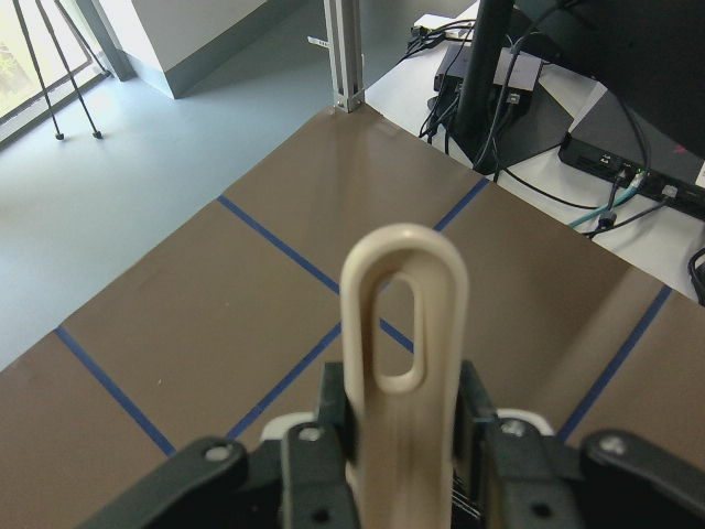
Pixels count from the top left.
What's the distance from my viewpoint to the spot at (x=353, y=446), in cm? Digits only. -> 14.5
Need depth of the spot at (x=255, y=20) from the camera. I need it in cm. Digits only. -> 204.6
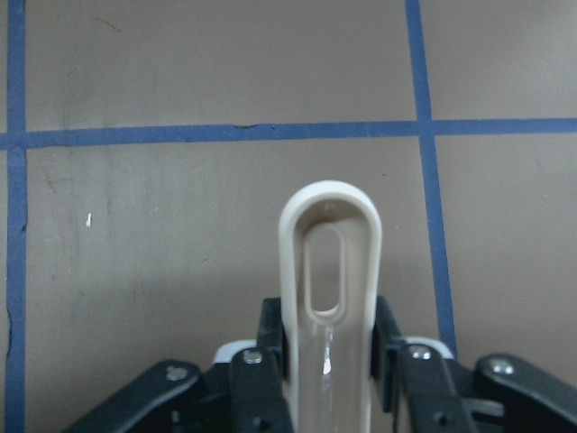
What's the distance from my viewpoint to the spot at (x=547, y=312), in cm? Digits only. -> 25.1
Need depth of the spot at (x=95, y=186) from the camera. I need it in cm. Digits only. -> 23.8
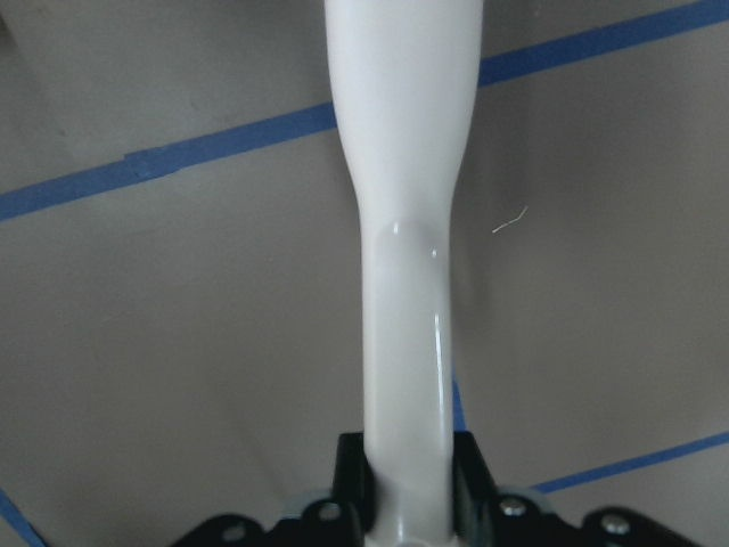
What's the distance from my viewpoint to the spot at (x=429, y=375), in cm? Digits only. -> 14.1
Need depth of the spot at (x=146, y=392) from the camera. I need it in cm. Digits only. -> 25.2
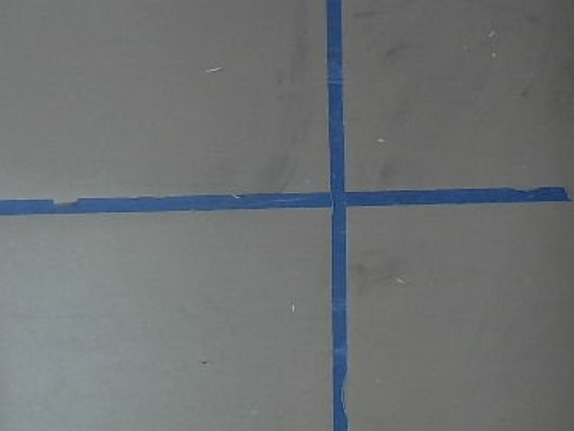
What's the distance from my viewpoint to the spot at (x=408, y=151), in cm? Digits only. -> 48.6
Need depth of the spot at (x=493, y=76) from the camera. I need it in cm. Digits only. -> 48.3
